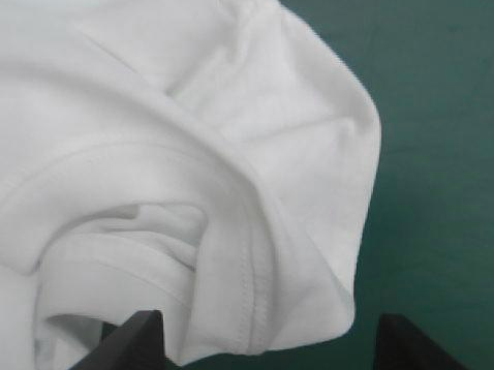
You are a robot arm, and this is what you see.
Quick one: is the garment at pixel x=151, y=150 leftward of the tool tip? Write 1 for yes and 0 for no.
1
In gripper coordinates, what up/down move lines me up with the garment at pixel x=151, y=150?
3.5 cm up
